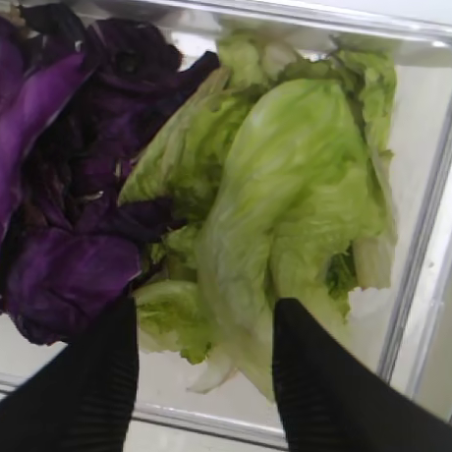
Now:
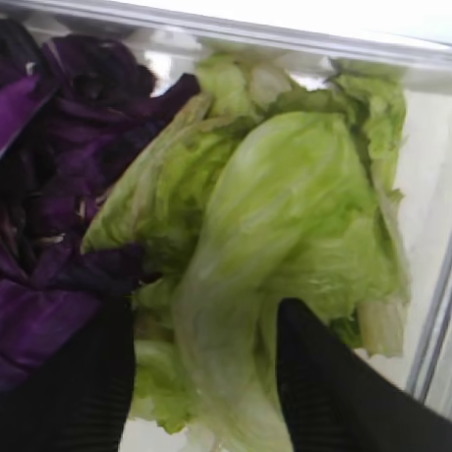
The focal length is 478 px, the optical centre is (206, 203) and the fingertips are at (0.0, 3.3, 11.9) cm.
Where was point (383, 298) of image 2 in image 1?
[374, 238]
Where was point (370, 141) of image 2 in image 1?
[364, 105]
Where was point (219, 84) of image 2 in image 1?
[236, 59]
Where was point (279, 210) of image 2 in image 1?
[286, 159]
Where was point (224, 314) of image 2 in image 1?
[240, 252]
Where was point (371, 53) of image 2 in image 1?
[366, 26]
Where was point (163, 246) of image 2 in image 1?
[189, 195]
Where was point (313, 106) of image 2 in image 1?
[316, 75]
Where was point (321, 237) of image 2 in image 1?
[321, 183]
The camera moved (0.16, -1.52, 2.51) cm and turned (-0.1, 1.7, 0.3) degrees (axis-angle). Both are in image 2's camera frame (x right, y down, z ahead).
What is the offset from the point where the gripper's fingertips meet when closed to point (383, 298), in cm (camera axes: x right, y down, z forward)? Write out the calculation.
In image 1: (374, 238)
Lens distortion: small
Without the rotation = (374, 238) rotated by (0.1, -1.7, -0.3) degrees = (358, 236)
Disparity in y = 236 − 298 = -62 px
Pixels from centre = 236 − 203 = 33 px
Depth = (focal length × move down − pixels from centre × move ahead) ÷ disparity = (478 × (-1.52) − 33 × 2.51) ÷ (-62) = (-726.56 − 82.83) ÷ (-62) = -809.39 ÷ (-62) = 13.1 cm
Right of the camera = (x − centre x) × depth ÷ focal length = (383 − 206) × 13.1 ÷ 478 = 4.9 cm
Down from the camera = (y − centre y) × depth ÷ focal length = (298 − 203) × 13.1 ÷ 478 = 2.6 cm
Offset = (right, down, depth) − fingertips = (4.9, 2.6, 13.1) − (0.0, 3.3, 11.9) = (4.9, -0.7, 1.2) cm
Between the fingers? maybe
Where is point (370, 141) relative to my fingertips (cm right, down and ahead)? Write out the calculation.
In image 1: (364, 105)
Lens distortion: small
Without the rotation = (364, 105) rotated by (0.1, -1.7, -0.3) degrees = (348, 104)
Disparity in y = 104 − 141 = -37 px
Pixels from centre = 104 − 203 = -99 px
Depth = (focal length × move down − pixels from centre × move ahead) ÷ disparity = (478 × (-1.52) − (-99) × 2.51) ÷ (-37) = (-726.56 − (-248.49)) ÷ (-37) = -478.07 ÷ (-37) = 12.9 cm
Right of the camera = (x − centre x) × depth ÷ focal length = (370 − 206) × 12.9 ÷ 478 = 4.4 cm
Down from the camera = (y − centre y) × depth ÷ focal length = (141 − 203) × 12.9 ÷ 478 = -1.7 cm
Offset = (right, down, depth) − fingertips = (4.4, -1.7, 12.9) − (0.0, 3.3, 11.9) = (4.4, -5.0, 1.0) cm
Between the fingers? no
